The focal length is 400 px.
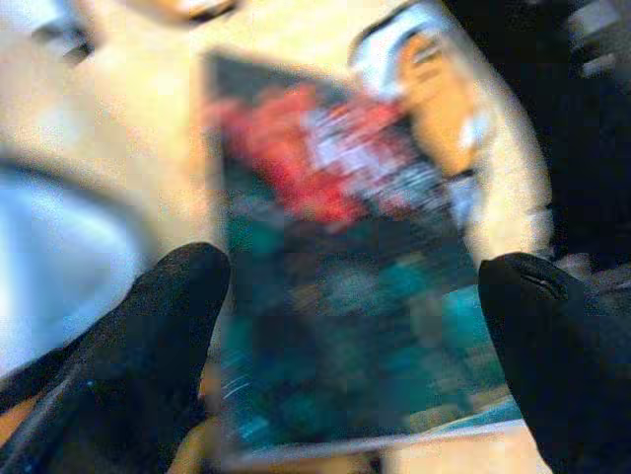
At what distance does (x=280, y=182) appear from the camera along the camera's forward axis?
0.199 m

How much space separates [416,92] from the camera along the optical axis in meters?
0.323

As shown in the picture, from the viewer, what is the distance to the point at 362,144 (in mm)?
250

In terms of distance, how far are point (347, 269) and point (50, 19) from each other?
17.7 cm

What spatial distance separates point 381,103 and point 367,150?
0.058 meters

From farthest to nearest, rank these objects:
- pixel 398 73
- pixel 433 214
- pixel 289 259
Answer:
1. pixel 398 73
2. pixel 433 214
3. pixel 289 259

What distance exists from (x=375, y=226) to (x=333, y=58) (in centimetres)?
13.6

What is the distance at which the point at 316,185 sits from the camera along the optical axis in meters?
0.212

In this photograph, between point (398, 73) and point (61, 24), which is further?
point (398, 73)

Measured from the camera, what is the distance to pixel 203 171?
183 mm

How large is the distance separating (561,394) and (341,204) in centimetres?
15.6

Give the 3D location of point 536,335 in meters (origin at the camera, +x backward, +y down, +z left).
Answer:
(-0.075, 0.019, -0.041)

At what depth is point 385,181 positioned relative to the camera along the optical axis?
24.8 cm

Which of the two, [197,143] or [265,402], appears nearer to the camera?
[265,402]

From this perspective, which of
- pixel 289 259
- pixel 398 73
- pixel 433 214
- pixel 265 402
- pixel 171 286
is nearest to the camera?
pixel 171 286

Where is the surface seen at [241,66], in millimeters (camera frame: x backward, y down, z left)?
(-230, -98, 45)

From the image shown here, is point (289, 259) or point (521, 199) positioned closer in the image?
point (289, 259)

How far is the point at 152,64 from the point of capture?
0.664 ft

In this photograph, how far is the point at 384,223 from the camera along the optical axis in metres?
0.229

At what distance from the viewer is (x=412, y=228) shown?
0.242 metres

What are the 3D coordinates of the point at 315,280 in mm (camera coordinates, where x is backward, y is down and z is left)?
(-183, 20, 2)

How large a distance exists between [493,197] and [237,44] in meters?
0.231
